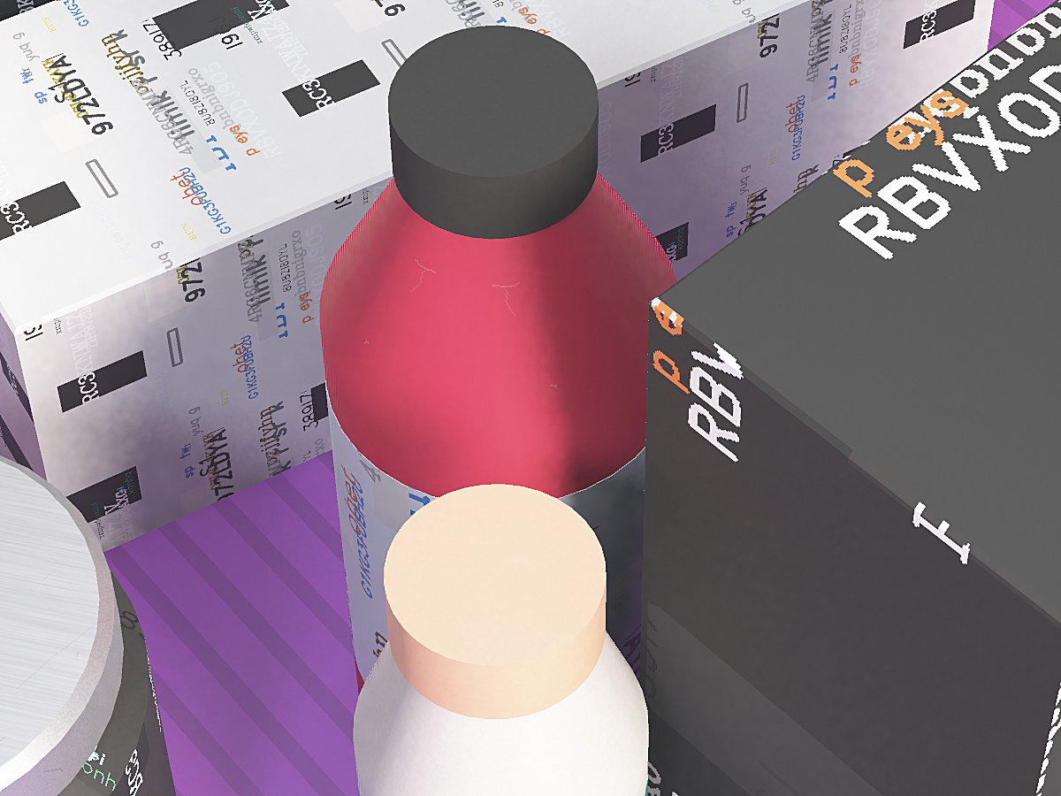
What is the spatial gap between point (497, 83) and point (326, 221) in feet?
0.34

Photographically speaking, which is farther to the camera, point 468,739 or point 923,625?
point 468,739

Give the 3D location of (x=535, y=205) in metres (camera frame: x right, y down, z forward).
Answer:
(0.001, -0.027, 0.431)

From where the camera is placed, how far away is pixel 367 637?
514mm

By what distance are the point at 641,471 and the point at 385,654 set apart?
0.06m

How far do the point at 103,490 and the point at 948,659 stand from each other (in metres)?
0.21

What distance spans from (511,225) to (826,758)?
87mm

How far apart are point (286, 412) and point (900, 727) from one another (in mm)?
188

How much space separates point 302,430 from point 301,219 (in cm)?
5.6

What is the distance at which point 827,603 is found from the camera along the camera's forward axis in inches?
15.86

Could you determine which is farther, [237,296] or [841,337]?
[237,296]

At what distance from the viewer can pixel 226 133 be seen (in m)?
0.54

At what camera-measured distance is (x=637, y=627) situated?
50.7cm

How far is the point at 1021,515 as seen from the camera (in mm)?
370

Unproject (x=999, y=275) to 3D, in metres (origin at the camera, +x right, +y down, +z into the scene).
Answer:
(0.061, -0.016, 0.394)

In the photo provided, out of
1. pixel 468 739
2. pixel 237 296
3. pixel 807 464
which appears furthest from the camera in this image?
pixel 237 296

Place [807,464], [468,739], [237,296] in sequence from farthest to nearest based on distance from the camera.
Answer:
1. [237,296]
2. [468,739]
3. [807,464]

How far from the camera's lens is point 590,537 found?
1.359ft

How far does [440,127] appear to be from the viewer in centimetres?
43.0

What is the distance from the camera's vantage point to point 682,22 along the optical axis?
0.55 meters

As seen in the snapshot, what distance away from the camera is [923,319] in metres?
0.39

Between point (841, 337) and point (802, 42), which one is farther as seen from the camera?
point (802, 42)

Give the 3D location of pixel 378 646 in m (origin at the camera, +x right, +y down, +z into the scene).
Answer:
(-0.025, 0.042, 0.511)
